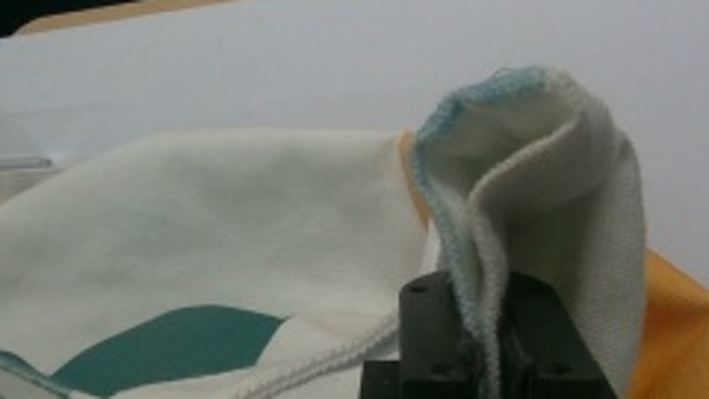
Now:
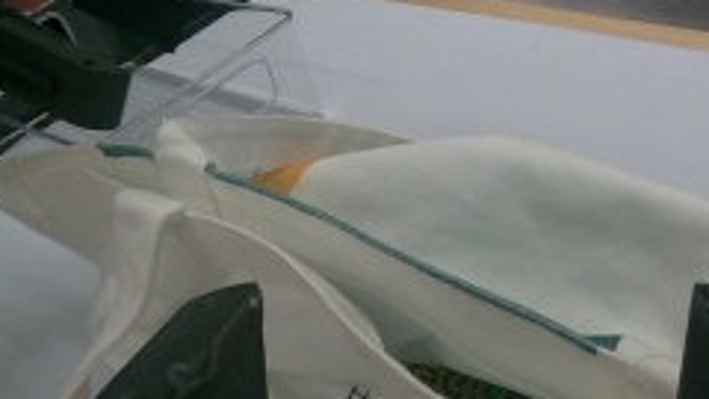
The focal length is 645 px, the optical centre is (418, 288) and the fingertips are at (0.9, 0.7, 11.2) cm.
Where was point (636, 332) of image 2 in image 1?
[344, 299]
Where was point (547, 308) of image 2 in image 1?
[250, 304]
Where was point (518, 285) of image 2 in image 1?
[219, 284]
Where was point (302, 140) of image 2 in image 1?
out of view
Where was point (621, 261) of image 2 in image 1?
[309, 224]
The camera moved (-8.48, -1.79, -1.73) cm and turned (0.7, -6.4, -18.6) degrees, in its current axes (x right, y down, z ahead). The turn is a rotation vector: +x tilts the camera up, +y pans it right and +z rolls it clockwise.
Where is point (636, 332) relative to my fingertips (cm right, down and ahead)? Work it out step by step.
In image 1: (344, 299)
Lens distortion: small
Corrected for the turn = (344, 299) rotated by (-0.7, 6.4, 18.6) degrees = (414, 294)
Disparity in x = 414 - 636 = -222 px
Pixels from centre = 414 - 418 = -4 px
Depth = (focal length * move right - pixels from centre * move ahead) / disparity = (645 * (-8.48) - (-4) * (-1.73)) / (-222) = (-5469.6 - 6.92) / (-222) = -5476.52 / (-222) = 24.7 cm
Right of the camera = (x - centre x) * depth / focal length = (636 - 418) * 24.7 / 645 = 8.3 cm
Down from the camera = (y - centre y) * depth / focal length = (332 - 288) * 24.7 / 645 = 1.7 cm
Offset = (right, down, depth) - fingertips = (8.3, 1.7, 24.7) - (0.9, 0.7, 11.2) = (7.4, 1.0, 13.5) cm
If I closed now, would that point be between the fingertips? no
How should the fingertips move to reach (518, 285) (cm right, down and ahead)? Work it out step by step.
In image 1: (219, 284)
Lens distortion: small
Corrected for the turn = (219, 284) rotated by (-0.7, 6.4, 18.6) degrees = (304, 242)
Disparity in x = 304 - 518 = -214 px
Pixels from centre = 304 - 418 = -114 px
Depth = (focal length * move right - pixels from centre * move ahead) / disparity = (645 * (-8.48) - (-114) * (-1.73)) / (-214) = (-5469.6 - 197.22) / (-214) = -5666.82 / (-214) = 26.5 cm
Right of the camera = (x - centre x) * depth / focal length = (518 - 418) * 26.5 / 645 = 4.1 cm
Down from the camera = (y - centre y) * depth / focal length = (285 - 288) * 26.5 / 645 = -0.1 cm
Offset = (right, down, depth) - fingertips = (4.1, -0.1, 26.5) - (0.9, 0.7, 11.2) = (3.2, -0.8, 15.3) cm
If I closed now, would that point be between the fingertips? no
